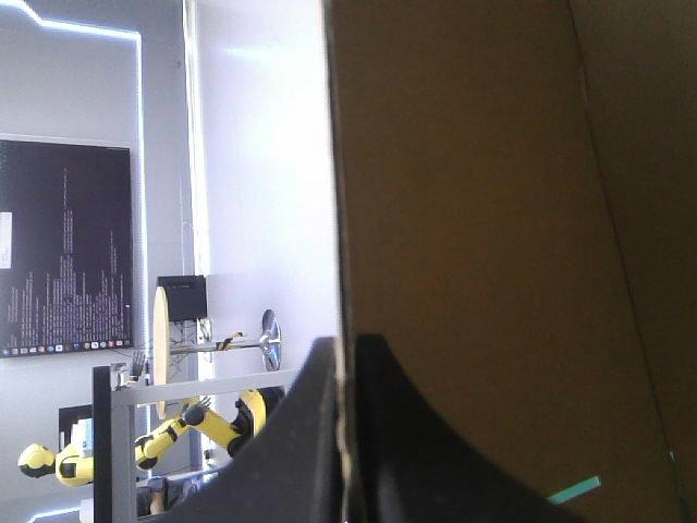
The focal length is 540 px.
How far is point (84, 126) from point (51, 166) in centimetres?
35.6

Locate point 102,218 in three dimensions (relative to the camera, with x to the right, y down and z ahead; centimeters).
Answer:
(-161.7, -10.9, 363.7)

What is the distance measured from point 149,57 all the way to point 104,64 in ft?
1.07

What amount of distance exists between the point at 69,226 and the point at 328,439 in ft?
12.74

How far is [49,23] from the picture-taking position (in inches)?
145.79

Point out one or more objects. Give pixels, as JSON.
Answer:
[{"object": "box wall", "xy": [468, 217]}]

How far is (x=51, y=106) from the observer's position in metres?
3.63

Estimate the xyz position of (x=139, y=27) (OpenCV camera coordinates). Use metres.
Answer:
(-1.496, -1.519, 3.985)

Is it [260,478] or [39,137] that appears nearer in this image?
[260,478]

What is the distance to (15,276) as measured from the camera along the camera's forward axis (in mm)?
3329

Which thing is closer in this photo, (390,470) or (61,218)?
(390,470)

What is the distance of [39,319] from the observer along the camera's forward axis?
3.35 m

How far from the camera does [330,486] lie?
0.07 metres

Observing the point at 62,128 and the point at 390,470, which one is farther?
the point at 62,128

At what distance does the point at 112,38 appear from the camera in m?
3.90

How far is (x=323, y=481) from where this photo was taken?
0.221ft

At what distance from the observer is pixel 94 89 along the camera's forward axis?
378.0cm

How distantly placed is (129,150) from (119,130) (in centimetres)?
16.3
